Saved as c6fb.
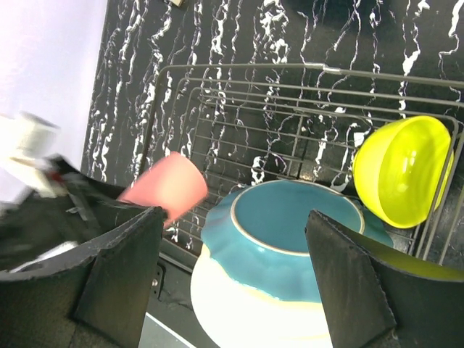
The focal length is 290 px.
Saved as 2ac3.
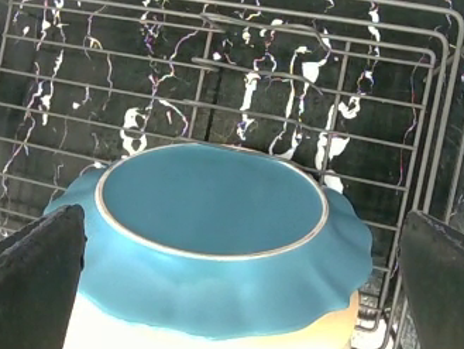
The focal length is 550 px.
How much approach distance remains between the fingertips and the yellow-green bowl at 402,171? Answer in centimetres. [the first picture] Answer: 12.4
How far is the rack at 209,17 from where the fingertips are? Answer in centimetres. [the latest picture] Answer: 34.2
